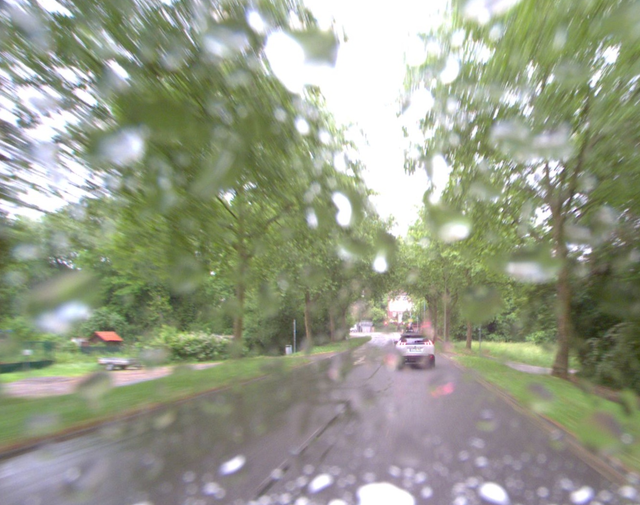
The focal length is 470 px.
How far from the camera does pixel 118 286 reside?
2735 inches

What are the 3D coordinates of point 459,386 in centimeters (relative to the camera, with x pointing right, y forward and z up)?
(395, 1246, -369)

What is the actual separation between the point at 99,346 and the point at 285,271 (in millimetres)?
16174

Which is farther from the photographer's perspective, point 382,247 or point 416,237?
point 416,237

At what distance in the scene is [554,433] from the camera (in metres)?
6.16

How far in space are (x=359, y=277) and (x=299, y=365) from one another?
2379cm

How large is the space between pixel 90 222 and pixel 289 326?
3430 cm

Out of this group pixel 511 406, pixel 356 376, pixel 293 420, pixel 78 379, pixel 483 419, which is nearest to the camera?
pixel 483 419

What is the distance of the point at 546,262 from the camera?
80.7 feet

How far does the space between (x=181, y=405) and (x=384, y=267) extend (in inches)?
1218

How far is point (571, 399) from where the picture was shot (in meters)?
8.55

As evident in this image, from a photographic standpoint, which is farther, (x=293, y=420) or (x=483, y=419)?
(x=293, y=420)

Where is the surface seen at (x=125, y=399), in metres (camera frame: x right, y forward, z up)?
(-3.83, 10.16, -2.99)

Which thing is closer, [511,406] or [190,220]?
[511,406]

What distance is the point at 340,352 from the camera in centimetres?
3533

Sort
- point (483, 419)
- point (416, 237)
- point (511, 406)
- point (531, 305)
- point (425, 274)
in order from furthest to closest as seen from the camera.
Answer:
point (425, 274)
point (416, 237)
point (531, 305)
point (511, 406)
point (483, 419)

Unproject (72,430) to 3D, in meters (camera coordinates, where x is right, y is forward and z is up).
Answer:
(-3.78, 7.93, -2.79)

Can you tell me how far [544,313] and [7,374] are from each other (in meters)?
31.1

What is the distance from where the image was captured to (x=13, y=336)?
44.3 metres

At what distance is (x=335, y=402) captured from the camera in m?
9.92

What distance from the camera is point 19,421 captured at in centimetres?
778

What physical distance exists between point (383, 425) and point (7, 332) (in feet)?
151

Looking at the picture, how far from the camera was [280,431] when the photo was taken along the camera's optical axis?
24.1ft
